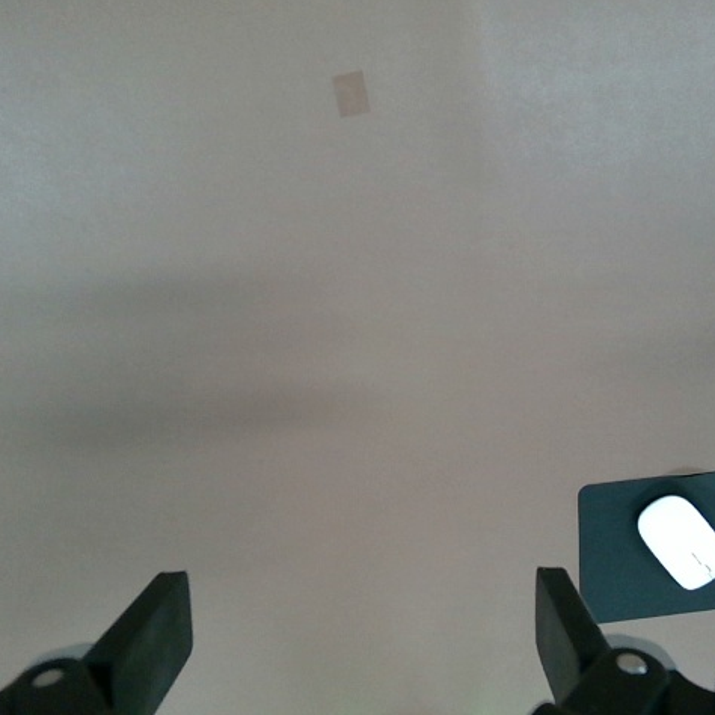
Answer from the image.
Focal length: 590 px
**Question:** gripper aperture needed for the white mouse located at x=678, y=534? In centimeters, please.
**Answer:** 5.5 centimeters

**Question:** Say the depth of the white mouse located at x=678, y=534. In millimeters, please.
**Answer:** 545 millimeters

